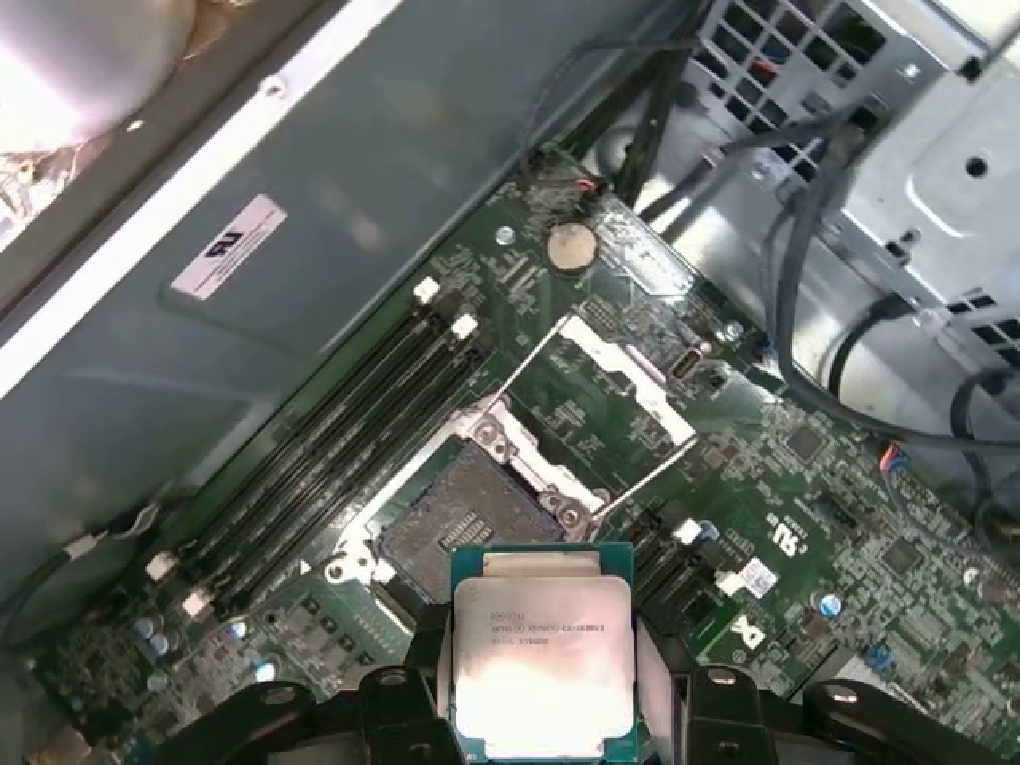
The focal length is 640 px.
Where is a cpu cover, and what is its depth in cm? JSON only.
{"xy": [630, 372], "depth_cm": 25.7}
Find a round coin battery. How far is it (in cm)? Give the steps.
Position in the image: (572, 243)
Opposite edges: (545, 248), (598, 248)
Span in the image = 598 - 545 = 53 px
Actual span: about 2.1 cm
Distance from the camera = focal length * actual span / span in the image = 640 * 2.1 / 53 = 25.4 cm
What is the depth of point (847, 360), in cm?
26.9
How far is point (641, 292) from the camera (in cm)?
26.0
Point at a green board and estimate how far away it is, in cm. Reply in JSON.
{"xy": [829, 528], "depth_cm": 25.1}
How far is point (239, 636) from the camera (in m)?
0.249
